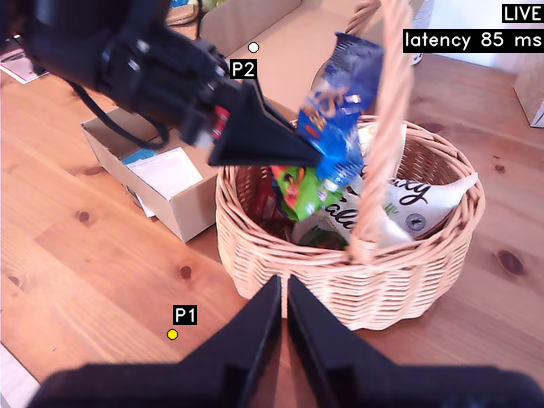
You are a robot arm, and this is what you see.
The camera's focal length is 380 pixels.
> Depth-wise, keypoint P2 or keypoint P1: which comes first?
keypoint P1
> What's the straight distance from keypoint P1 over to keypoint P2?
16.6 inches
